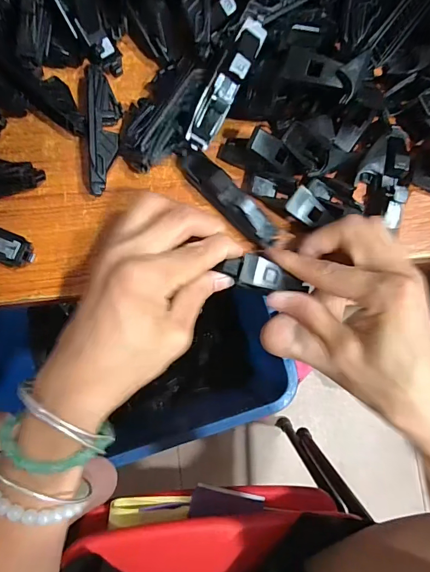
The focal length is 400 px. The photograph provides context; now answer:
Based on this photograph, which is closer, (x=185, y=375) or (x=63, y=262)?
(x=63, y=262)

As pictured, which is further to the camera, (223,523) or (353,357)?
(223,523)

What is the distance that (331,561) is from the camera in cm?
38.1

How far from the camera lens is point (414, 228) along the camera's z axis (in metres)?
0.27

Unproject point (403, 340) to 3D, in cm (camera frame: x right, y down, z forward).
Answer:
(9.1, 2.7, 19.4)

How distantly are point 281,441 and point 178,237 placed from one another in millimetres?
716

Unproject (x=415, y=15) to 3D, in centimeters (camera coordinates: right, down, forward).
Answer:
(12.8, -17.4, 25.6)

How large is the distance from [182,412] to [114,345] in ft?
1.77

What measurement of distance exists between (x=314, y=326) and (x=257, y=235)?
0.07m

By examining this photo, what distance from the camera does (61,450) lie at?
0.684 feet

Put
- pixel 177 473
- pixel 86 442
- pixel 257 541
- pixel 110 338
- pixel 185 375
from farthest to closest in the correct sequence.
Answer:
pixel 177 473 > pixel 185 375 > pixel 257 541 > pixel 86 442 > pixel 110 338

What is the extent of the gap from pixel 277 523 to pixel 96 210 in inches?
14.79

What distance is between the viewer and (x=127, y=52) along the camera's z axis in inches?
10.34

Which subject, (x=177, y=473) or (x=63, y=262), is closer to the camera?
(x=63, y=262)

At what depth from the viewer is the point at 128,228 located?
0.694 ft

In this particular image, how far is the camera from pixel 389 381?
0.657 ft

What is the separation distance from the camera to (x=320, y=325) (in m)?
0.22

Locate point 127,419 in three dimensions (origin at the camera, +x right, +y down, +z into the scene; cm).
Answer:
(-15.1, 23.0, 68.7)

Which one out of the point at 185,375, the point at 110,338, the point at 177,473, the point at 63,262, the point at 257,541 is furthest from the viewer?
the point at 177,473

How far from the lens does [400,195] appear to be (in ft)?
0.81

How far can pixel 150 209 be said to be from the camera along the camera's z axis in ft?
0.71

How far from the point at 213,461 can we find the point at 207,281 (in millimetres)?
693

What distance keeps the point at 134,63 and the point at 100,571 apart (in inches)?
16.24
